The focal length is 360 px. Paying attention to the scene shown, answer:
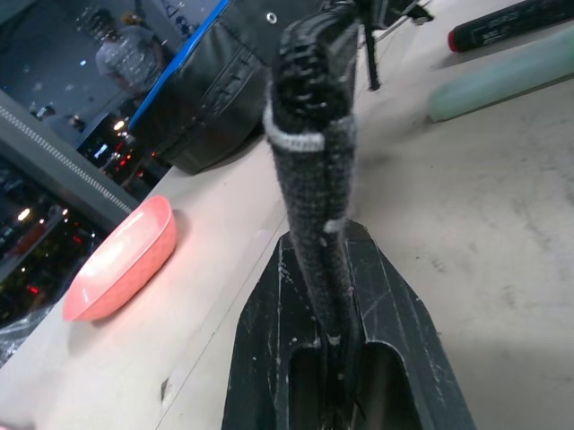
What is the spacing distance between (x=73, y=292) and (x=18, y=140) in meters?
0.424

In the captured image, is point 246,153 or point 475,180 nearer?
point 475,180

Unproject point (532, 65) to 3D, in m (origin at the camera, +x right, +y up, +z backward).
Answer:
(0.136, 0.084, -0.194)

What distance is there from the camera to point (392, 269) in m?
0.072

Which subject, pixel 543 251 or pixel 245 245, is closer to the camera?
pixel 543 251

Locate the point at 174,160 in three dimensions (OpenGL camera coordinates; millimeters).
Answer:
(-159, 80, -499)

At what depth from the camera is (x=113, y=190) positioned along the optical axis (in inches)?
30.81

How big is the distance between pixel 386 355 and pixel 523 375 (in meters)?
0.078

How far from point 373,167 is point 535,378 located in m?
0.154

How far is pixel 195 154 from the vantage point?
0.461 meters

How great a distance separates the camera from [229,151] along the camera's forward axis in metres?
0.444

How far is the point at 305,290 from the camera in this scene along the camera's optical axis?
66mm

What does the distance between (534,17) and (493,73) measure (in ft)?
0.206

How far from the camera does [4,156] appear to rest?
0.666 m

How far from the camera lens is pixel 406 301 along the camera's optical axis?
2.57 inches

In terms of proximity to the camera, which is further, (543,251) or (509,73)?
(509,73)

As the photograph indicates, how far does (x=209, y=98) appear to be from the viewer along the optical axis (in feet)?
1.262
